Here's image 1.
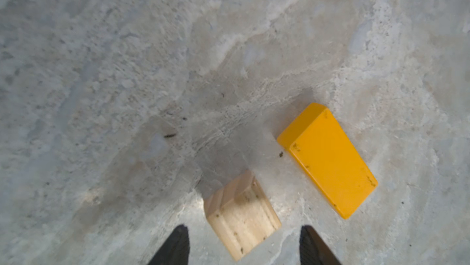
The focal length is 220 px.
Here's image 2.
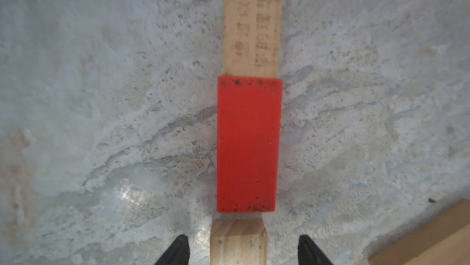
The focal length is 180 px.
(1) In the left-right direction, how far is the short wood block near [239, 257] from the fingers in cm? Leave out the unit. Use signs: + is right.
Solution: -0.3
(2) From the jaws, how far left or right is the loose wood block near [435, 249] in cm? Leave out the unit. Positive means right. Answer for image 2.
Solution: 11.1
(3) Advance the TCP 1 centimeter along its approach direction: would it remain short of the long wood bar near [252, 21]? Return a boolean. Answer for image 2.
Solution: True
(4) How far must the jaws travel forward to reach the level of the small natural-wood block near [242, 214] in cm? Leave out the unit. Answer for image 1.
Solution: 1.1
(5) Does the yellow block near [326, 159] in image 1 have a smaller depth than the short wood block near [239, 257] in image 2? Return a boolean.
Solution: False
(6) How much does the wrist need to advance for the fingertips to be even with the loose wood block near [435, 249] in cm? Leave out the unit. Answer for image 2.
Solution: 0.6
